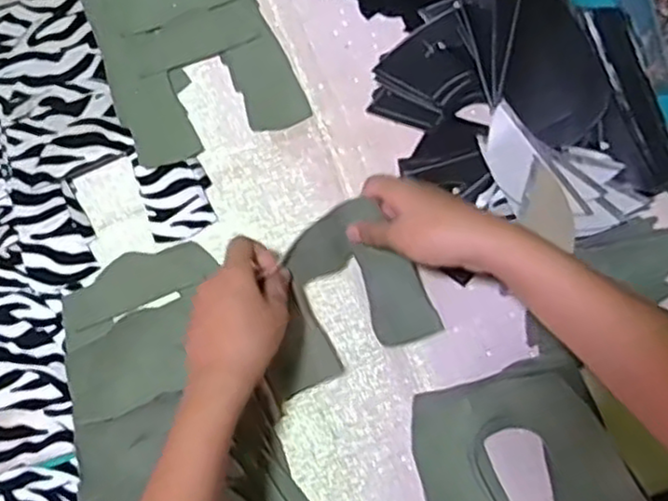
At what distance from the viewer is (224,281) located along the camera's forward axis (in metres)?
0.463

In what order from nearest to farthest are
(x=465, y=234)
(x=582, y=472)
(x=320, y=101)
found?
(x=465, y=234) → (x=582, y=472) → (x=320, y=101)

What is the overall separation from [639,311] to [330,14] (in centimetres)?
36.6

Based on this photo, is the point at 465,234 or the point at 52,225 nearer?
the point at 465,234

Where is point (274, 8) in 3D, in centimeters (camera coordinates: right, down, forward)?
(-5.6, -21.9, 62.6)

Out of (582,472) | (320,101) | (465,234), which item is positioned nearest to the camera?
(465,234)

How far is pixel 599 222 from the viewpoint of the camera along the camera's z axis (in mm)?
562

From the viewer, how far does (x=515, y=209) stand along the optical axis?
22.14 inches

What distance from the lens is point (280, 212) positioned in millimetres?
581

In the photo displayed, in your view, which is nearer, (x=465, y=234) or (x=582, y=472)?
(x=465, y=234)

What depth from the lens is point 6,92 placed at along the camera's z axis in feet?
1.876

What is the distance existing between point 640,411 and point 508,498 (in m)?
0.163

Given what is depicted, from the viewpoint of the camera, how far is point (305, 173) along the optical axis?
59.2 centimetres

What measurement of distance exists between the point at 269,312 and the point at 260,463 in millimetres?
140

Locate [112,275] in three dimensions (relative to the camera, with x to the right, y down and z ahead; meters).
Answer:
(-0.183, 0.020, 0.558)

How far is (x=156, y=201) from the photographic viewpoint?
0.569m

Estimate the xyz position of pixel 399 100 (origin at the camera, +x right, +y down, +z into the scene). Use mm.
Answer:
(52, -127, 598)

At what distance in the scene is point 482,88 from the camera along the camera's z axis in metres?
0.586

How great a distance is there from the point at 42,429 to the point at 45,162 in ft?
0.708

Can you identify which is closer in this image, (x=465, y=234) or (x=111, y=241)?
(x=465, y=234)

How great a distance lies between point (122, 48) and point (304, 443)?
0.364 m

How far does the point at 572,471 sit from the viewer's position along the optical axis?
54.6 centimetres

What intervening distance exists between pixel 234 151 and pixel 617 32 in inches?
13.02
